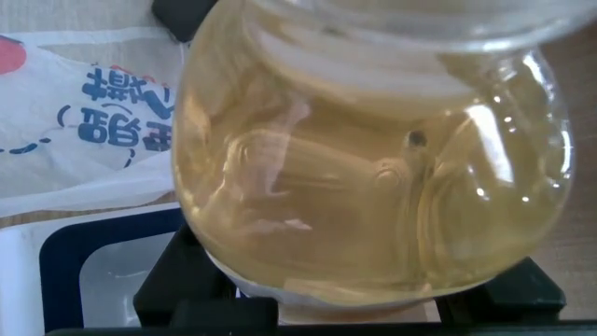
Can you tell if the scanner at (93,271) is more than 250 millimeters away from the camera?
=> no
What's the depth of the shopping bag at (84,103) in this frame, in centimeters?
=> approximately 18.2 centimeters
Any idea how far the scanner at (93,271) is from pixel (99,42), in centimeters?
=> approximately 15.7 centimeters
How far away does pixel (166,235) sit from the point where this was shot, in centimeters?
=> approximately 14.3 centimeters
